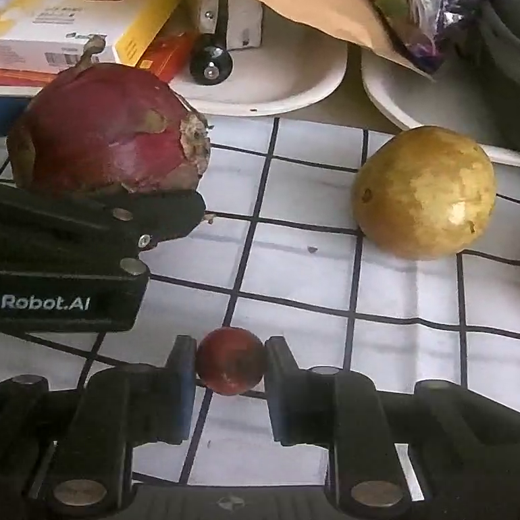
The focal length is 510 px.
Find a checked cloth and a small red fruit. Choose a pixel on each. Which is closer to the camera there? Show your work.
Checked cloth: at (304, 297), depth ~ 19.5 cm
Small red fruit: at (231, 359), depth ~ 12.5 cm
Comparison: 12.5 < 19.5
Answer: small red fruit
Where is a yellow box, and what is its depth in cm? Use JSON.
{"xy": [88, 10], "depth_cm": 28.6}
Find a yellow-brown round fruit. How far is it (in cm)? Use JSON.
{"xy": [426, 192], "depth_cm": 17.4}
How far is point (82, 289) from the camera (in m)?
0.117
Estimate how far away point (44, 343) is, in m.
0.185
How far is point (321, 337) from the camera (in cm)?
18.4
